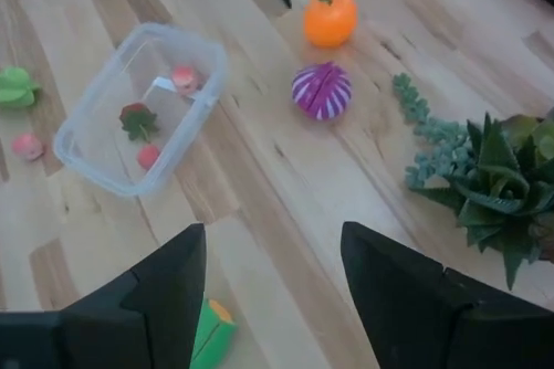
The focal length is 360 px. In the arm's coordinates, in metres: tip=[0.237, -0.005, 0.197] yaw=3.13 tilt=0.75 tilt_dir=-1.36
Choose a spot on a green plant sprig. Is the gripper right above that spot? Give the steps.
Green plant sprig: pixel (449, 160)
Spot straight below the gripper: (305, 286)
Error right in the picture ≈ 0.112 m
Error up in the picture ≈ 0.083 m
Picture right, in the arm's axes = (cos(yaw), sin(yaw)) = (cos(3.13), sin(3.13)) = (-1.000, 0.012)
Picture up, in the arm's axes = (-sin(yaw), cos(yaw)) = (-0.012, -1.000)
Move = error right * picture right + error up * picture up = 0.112 * (-1.000, 0.012) + 0.083 * (-0.012, -1.000) = (-0.113, -0.082) m
New position = tip + move = (0.237, -0.005) + (-0.113, -0.082) = (0.124, -0.087) m
Distance to move = sqrt((-0.113)^2 + (-0.082)^2) = 0.140 m
Lined up (within 0.02 m)? 0.140 >= 0.02, so no
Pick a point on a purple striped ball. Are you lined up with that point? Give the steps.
Purple striped ball: pixel (321, 83)
Spot straight below the gripper: (305, 286)
Error right in the picture ≈ 0.026 m
Error up in the picture ≈ 0.170 m
Picture right, in the arm's axes = (cos(yaw), sin(yaw)) = (cos(3.13), sin(3.13)) = (-1.000, 0.012)
Picture up, in the arm's axes = (-sin(yaw), cos(yaw)) = (-0.012, -1.000)
Move = error right * picture right + error up * picture up = 0.026 * (-1.000, 0.012) + 0.170 * (-0.012, -1.000) = (-0.028, -0.170) m
New position = tip + move = (0.237, -0.005) + (-0.028, -0.170) = (0.209, -0.175) m
Distance to move = sqrt((-0.028)^2 + (-0.170)^2) = 0.172 m
Lined up (within 0.02 m)? 0.172 >= 0.02, so no
